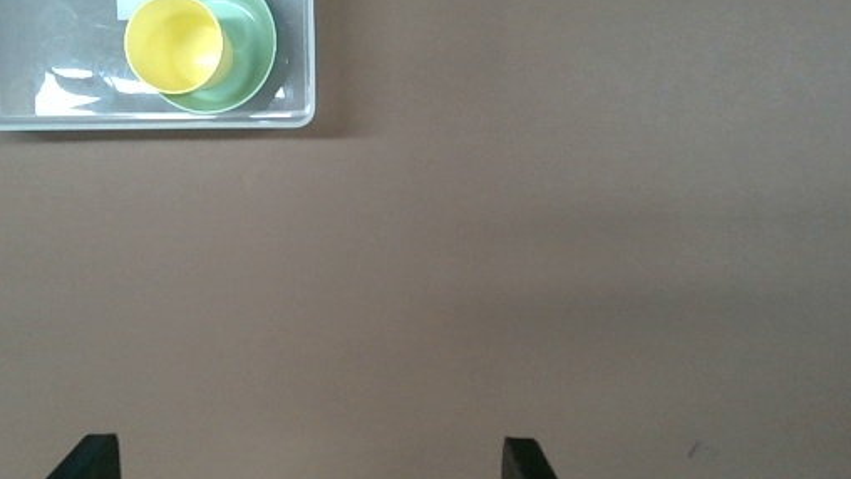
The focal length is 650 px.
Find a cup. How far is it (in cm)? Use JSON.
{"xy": [176, 47], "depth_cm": 52.2}
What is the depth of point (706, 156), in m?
0.582
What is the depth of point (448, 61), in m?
0.578
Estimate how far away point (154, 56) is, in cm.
51.3
